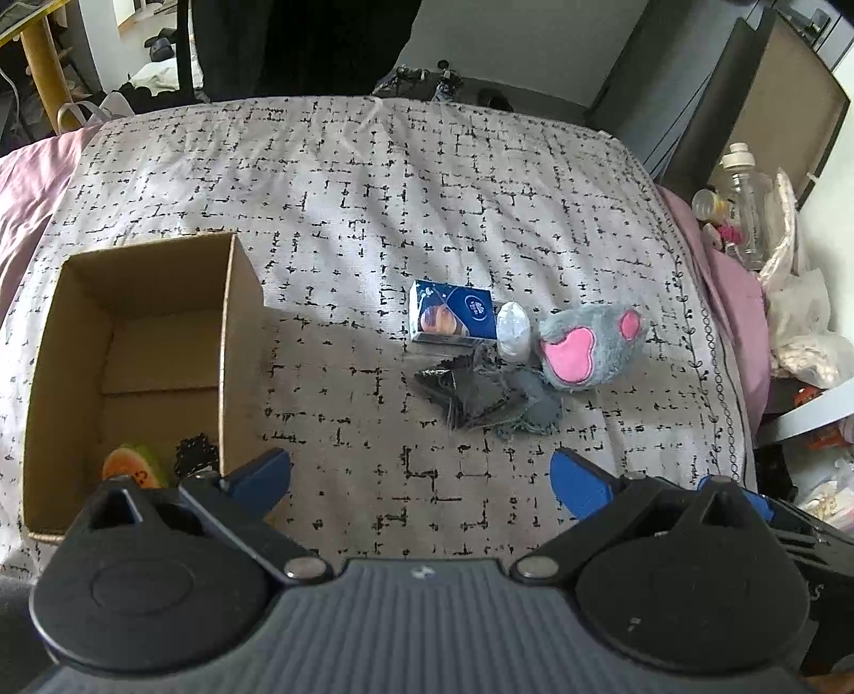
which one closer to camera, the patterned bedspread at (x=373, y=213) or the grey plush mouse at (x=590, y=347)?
the grey plush mouse

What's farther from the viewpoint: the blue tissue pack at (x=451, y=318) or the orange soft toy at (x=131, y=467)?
the blue tissue pack

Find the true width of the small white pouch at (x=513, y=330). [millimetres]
around 30 mm

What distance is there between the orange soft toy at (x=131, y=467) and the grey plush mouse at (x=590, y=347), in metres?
around 0.35 m

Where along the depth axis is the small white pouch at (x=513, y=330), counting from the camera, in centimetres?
around 32 cm

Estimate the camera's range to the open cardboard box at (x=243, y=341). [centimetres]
around 24 cm

